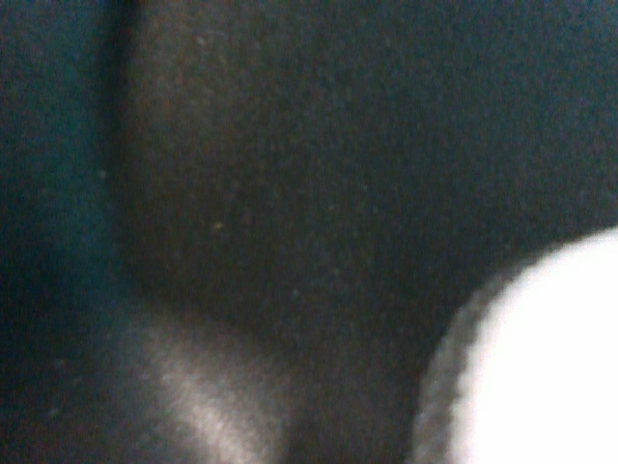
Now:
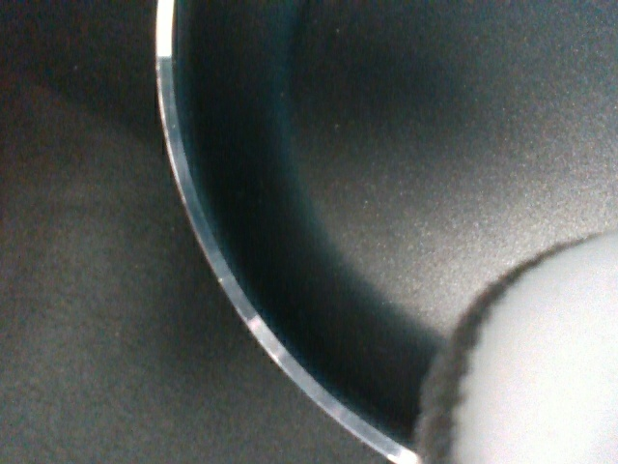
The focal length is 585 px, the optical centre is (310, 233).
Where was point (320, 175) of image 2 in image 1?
[192, 325]
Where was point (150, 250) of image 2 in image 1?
out of view
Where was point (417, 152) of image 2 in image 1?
[377, 264]
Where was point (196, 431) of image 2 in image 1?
out of view
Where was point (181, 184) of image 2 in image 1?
out of view
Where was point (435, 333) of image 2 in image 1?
out of view
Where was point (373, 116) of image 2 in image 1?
[286, 202]
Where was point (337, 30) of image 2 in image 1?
[202, 42]
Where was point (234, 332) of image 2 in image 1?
out of view
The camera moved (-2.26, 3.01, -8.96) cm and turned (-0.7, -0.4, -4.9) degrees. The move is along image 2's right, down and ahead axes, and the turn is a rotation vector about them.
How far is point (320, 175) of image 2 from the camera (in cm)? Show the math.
In image 1: (192, 325)
Lens distortion: small
With the camera's turn undone = (192, 325) rotated by (0.7, 0.4, 4.9) degrees = (189, 307)
Parallax in y = 307 − 175 = 132 px
Pixels from centre = 307 − 233 = 74 px
Depth = (focal length × move down − pixels from centre × move ahead) ÷ parallax = (585 × 3.01 − 74 × (-8.96)) ÷ 132 = (1760.85 − (-663.04)) ÷ 132 = 2423.89 ÷ 132 = 18.4 cm
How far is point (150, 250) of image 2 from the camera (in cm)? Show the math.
In image 1: out of view, so can't triangulate
Estimated depth ≈ 18.8 cm
